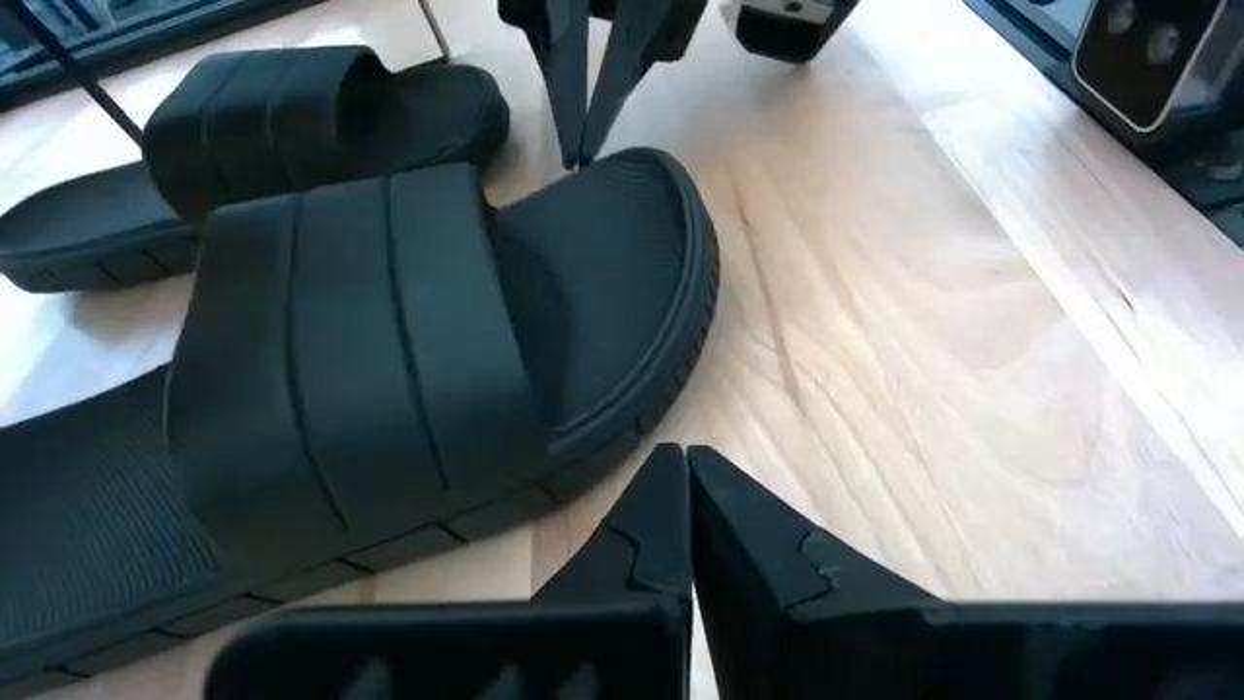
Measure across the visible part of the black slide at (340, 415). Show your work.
Actual span ≈ 10.4 cm
Edges: (264, 200), (393, 565)
Span in pixels = √((393 − 264)² + (565 − 200)²) = 387 px
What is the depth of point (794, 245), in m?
0.195
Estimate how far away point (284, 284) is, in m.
0.151
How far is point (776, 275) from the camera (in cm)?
18.9
